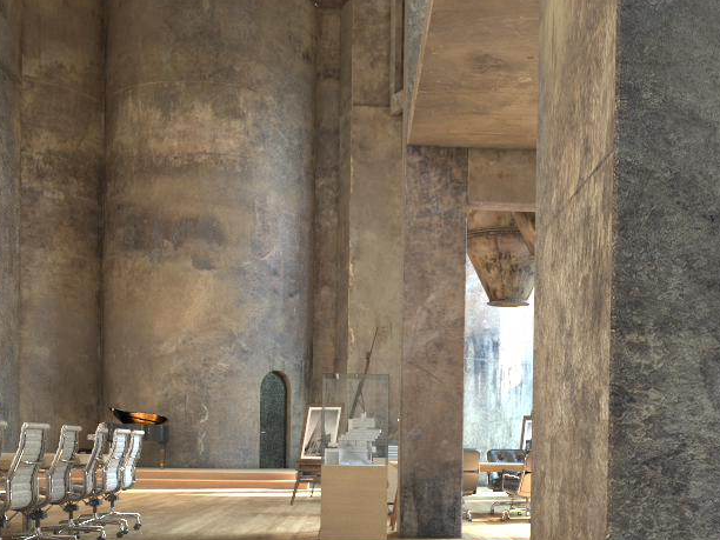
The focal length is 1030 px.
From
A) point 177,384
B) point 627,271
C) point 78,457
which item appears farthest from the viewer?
point 177,384

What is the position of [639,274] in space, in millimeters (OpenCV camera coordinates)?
(680, 9, 2521)

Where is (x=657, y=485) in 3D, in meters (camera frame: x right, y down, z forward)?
(0.72, 0.52, 2.44)

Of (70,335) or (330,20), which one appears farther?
(330,20)

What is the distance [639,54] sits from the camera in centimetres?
261

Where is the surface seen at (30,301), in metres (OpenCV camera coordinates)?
(-7.39, 0.77, 24.10)

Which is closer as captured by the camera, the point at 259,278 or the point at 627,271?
the point at 627,271

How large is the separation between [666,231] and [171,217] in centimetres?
2220

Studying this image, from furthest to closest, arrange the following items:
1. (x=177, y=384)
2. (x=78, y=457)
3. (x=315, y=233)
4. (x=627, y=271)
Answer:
(x=315, y=233), (x=177, y=384), (x=78, y=457), (x=627, y=271)

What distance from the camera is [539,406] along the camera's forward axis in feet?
11.2

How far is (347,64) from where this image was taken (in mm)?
26216

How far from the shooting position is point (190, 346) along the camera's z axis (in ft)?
77.5

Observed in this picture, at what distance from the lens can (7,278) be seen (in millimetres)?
23251

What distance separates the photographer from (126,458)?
10.5m

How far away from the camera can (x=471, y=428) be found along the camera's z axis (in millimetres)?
23403

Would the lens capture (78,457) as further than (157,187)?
No

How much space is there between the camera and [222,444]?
2333 centimetres

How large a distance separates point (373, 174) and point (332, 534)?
9481mm

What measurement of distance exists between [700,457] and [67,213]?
78.1ft

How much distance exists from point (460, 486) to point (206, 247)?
14931 mm

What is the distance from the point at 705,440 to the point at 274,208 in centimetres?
2253

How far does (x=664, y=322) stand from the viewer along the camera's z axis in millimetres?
2501

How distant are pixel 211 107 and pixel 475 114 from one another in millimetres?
15756
